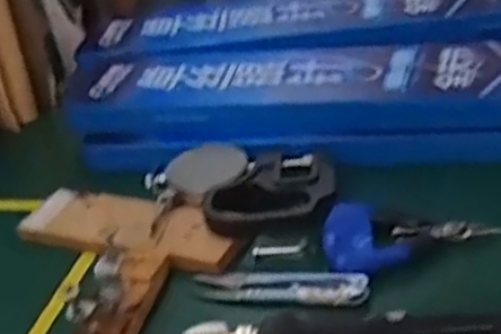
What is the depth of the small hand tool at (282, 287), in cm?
45.8
